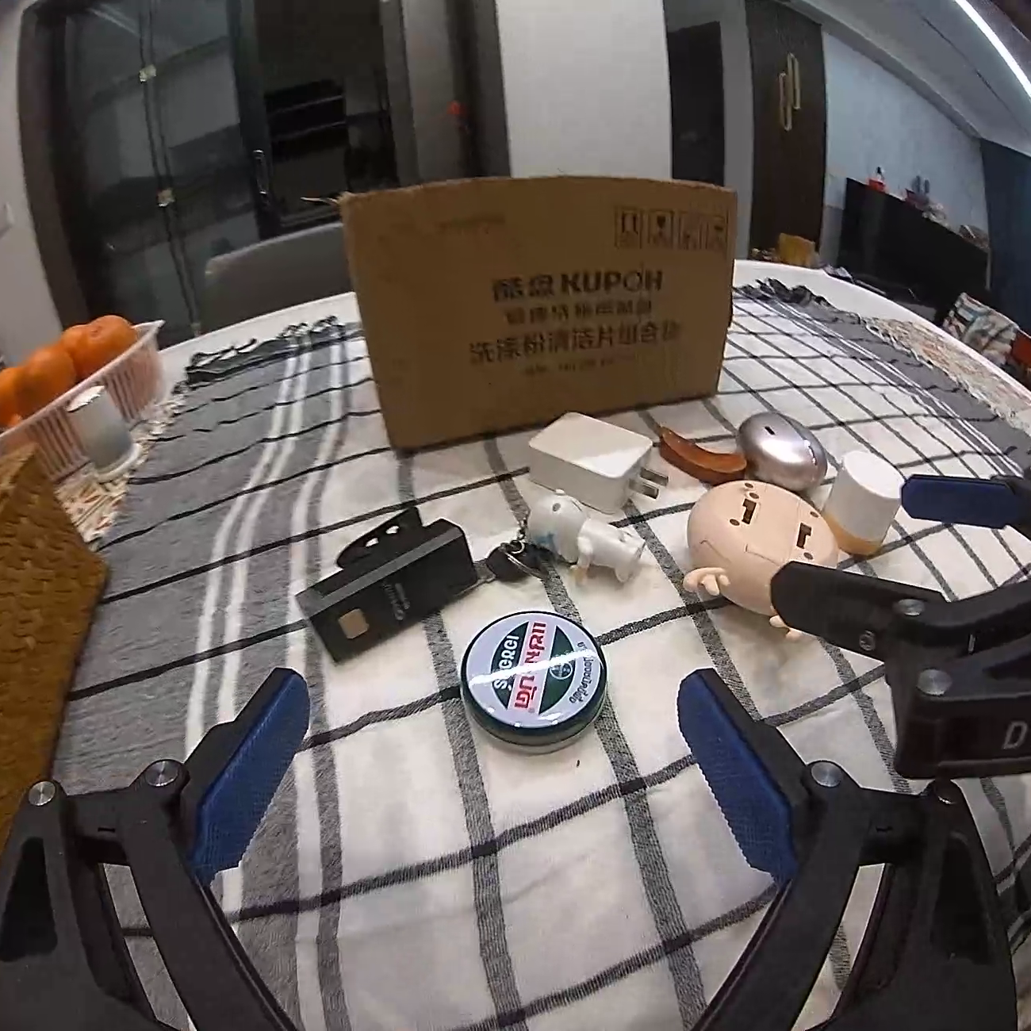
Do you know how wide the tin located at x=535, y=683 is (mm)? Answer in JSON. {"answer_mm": 48}
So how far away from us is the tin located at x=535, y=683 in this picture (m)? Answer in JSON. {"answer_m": 0.151}
